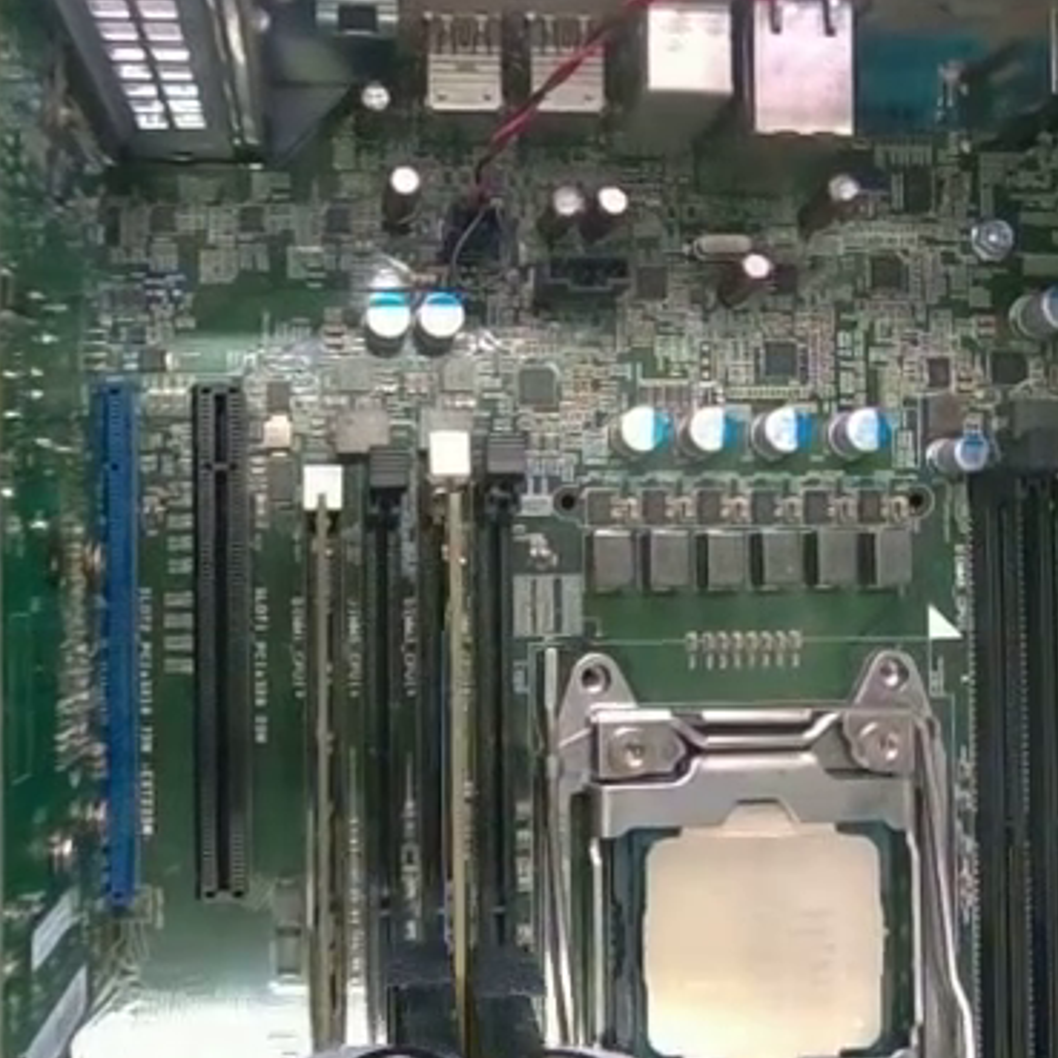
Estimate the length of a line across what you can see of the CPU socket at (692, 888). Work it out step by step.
Physical size: about 7.5 cm
Opposite edges: (543, 888), (953, 888)
Apparent size = 953 - 543 = 410 px
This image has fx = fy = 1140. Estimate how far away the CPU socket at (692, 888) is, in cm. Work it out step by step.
Depth = focal length * physical size / apparent size = 1140 * 7.5 / 410 = 20.9 cm
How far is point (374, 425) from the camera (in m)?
0.20
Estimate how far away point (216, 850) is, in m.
0.20
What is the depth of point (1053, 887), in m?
0.21
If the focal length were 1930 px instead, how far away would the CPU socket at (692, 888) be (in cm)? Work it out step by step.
Depth = focal length * physical size / apparent size = 1930 * 7.5 / 410 = 35.3 cm
